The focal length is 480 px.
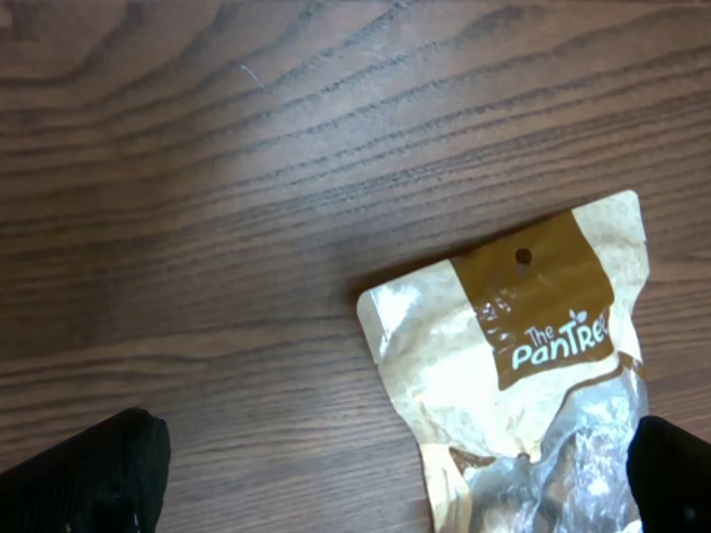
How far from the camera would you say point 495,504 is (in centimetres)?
23.2

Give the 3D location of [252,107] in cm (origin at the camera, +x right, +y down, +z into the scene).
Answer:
(-3.8, -6.0, 18.5)

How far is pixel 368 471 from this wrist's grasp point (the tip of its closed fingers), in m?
0.154

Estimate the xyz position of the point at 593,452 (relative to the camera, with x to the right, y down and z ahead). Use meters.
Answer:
(0.114, 0.089, 0.222)

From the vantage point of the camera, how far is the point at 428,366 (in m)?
0.184

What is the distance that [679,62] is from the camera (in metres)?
0.215

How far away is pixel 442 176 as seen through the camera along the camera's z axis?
0.206m

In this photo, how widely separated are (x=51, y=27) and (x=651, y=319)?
0.294 m

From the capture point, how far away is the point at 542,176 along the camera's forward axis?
215 millimetres

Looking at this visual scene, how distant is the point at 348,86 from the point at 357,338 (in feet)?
0.348

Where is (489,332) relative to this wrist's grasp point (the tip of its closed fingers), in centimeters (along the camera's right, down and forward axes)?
(4.7, -0.8, 9.3)

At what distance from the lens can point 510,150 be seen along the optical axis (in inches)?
8.23

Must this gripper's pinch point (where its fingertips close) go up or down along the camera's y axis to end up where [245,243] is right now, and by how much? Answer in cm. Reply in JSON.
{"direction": "up", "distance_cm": 4.3}

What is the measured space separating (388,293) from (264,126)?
80 mm

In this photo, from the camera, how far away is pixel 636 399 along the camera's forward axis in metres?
0.220

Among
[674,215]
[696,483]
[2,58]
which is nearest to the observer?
[696,483]

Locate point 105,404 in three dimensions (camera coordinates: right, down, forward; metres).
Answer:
(-0.100, 0.056, 0.200)

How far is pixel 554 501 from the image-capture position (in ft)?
0.736

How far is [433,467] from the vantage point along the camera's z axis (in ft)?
0.781

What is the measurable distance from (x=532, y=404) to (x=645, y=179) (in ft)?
0.409

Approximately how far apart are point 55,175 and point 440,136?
5.72 inches

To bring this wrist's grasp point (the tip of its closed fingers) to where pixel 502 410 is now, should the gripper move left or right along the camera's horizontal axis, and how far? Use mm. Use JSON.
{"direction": "right", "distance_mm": 56}

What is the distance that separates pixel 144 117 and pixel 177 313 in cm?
7.5

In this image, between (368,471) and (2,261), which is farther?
(368,471)

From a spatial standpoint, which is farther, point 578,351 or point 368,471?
point 368,471

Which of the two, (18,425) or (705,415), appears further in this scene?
(705,415)

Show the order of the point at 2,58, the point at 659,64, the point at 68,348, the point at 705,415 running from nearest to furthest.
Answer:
1. the point at 2,58
2. the point at 68,348
3. the point at 659,64
4. the point at 705,415
